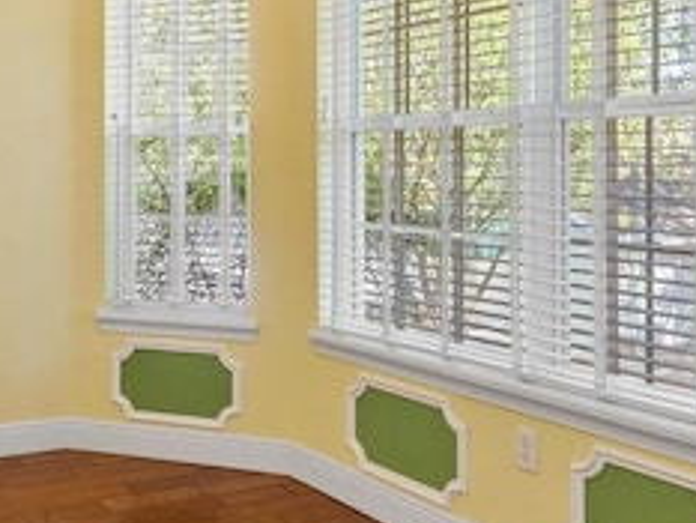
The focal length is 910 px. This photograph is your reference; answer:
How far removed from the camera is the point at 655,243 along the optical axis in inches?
107

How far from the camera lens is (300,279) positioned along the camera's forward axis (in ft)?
12.6

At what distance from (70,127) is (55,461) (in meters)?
1.46

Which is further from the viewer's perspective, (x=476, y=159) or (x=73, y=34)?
(x=73, y=34)

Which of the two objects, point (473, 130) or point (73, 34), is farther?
point (73, 34)

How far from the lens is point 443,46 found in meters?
3.23

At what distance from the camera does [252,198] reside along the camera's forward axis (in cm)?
389

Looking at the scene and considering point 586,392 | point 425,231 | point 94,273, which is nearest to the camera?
point 586,392

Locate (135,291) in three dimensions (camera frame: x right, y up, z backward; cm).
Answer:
(-95, -14, -403)

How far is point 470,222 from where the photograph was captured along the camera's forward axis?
3.24m

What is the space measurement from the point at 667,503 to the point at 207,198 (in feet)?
6.78

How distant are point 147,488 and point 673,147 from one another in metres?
2.26

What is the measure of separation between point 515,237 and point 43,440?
2.23m

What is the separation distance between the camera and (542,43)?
293 centimetres

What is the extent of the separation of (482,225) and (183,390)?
155 centimetres

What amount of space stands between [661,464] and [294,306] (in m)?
1.56

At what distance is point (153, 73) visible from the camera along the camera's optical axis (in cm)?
391

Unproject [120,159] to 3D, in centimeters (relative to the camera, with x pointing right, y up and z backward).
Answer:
(-101, 45, -396)

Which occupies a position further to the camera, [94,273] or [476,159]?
[94,273]

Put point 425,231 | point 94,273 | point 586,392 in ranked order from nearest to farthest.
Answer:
point 586,392, point 425,231, point 94,273

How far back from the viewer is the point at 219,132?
391cm

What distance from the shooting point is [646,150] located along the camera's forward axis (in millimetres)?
2710

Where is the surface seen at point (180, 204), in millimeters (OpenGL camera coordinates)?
(-736, 248, -3968)
